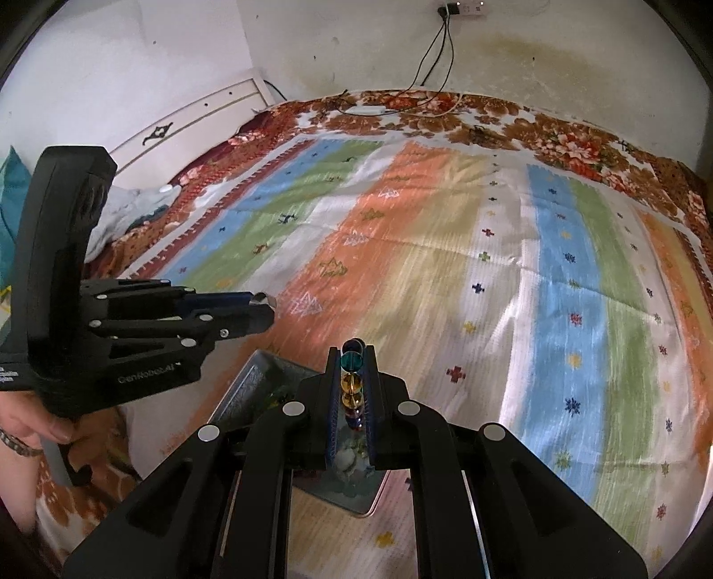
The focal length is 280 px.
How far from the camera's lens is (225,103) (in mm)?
890

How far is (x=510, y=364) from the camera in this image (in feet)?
0.795

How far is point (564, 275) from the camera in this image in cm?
30.2

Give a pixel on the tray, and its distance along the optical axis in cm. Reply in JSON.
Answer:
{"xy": [250, 382], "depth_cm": 21.7}

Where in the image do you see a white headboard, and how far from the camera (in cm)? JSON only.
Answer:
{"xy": [187, 120], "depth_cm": 77.3}

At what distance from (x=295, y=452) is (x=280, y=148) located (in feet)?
2.871

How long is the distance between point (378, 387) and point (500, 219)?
408 millimetres

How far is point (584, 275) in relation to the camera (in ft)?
0.971

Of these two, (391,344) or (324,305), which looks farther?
(324,305)

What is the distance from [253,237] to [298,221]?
0.084m

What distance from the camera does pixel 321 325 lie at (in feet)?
1.023

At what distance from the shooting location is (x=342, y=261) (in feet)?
1.246

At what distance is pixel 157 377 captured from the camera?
78 mm

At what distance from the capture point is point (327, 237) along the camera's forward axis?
16.59 inches

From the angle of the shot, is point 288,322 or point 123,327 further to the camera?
point 288,322

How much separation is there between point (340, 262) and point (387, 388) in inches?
11.82

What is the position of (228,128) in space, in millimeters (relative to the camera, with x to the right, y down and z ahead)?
(-542, -696, 930)

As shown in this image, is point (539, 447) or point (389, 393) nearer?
point (389, 393)

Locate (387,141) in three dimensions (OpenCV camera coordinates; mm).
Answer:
(87, -405, 660)

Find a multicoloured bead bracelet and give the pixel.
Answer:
(351, 382)
